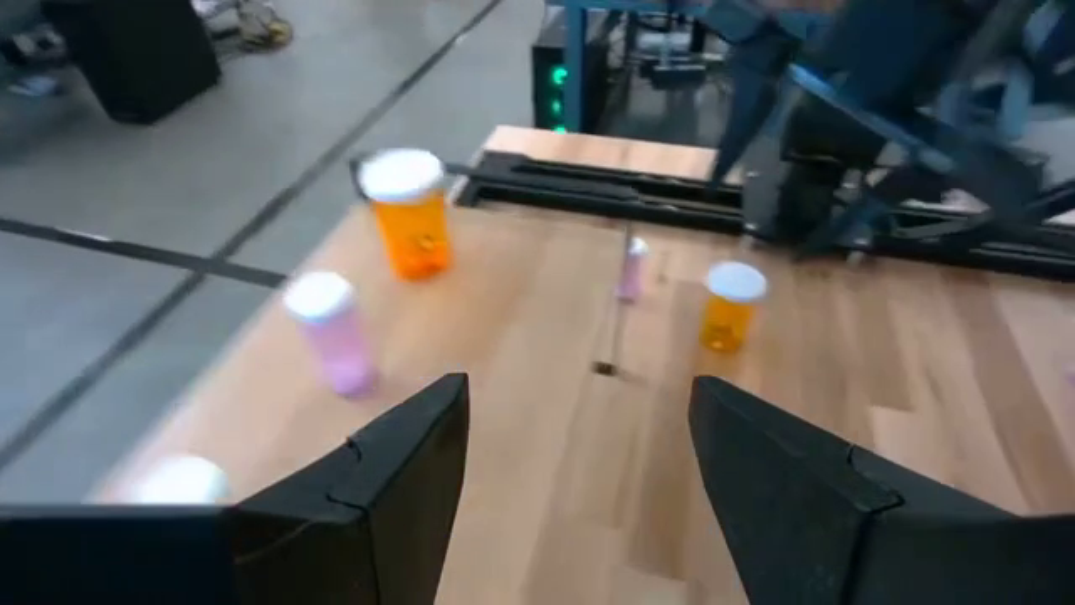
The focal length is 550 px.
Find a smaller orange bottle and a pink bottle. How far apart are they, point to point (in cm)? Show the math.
Smaller orange bottle: at (731, 303), depth ≈ 44.1 cm
Pink bottle: at (331, 330), depth ≈ 24.2 cm
Difference across the image ≈ 24.8 cm
Depth difference = 44.1 − 24.2 = 19.9 cm
Total distance = √(difference across the image² + depth difference²) = √(24.8² + 19.9²) = 31.8 cm
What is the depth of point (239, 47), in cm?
342.9
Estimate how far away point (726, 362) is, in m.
0.47
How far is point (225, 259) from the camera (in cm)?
189.2
